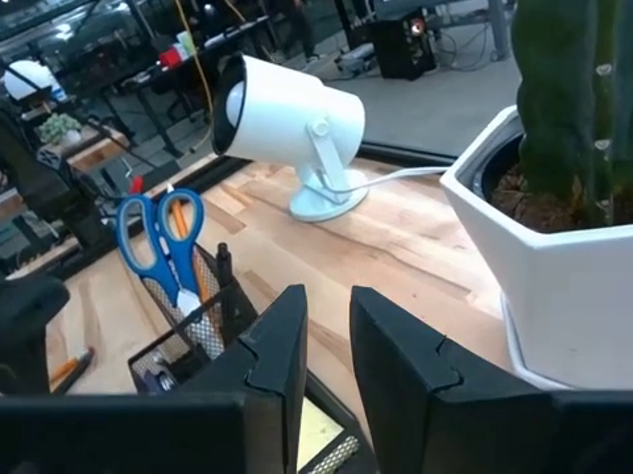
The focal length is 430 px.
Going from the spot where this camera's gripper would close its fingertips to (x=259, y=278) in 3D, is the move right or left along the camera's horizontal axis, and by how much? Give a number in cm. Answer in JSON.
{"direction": "left", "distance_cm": 6.7}

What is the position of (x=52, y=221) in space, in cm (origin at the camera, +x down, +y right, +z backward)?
(-2.3, -40.4, -63.2)

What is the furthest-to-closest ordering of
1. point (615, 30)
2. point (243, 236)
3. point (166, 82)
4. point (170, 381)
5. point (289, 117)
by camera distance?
point (166, 82) > point (243, 236) > point (289, 117) > point (170, 381) > point (615, 30)

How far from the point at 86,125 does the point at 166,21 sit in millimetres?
2397

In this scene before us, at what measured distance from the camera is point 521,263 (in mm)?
175

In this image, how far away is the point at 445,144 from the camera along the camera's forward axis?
7.778ft

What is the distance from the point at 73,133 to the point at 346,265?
71.15 inches

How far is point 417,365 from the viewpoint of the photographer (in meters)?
0.07

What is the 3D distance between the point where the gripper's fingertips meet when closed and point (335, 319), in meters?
0.27

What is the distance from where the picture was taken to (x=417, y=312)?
0.34 meters

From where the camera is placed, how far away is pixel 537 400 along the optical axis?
0.142 feet

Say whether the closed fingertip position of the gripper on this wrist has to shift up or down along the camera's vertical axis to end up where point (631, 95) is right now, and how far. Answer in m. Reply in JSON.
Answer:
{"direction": "up", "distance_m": 0.069}

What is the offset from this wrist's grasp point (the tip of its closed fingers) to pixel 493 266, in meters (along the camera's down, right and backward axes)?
(-0.003, 0.081, -0.104)

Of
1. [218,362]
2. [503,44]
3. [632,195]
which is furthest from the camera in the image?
[503,44]

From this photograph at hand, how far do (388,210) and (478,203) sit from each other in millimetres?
284

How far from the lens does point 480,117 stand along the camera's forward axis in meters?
2.48

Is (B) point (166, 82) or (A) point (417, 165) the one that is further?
(B) point (166, 82)

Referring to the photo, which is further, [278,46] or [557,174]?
[278,46]

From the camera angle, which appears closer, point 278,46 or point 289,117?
point 289,117

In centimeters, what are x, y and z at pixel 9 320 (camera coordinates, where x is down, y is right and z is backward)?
(6.5, -23.7, -31.8)

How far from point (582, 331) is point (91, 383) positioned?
42.4 cm

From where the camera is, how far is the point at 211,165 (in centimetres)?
78.4

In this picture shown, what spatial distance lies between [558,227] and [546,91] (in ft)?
0.20

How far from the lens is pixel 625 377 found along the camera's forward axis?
0.663 feet

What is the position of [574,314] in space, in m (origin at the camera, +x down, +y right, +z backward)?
(0.032, 0.108, -0.185)

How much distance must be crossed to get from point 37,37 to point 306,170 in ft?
14.03

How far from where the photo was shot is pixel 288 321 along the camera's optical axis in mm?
83
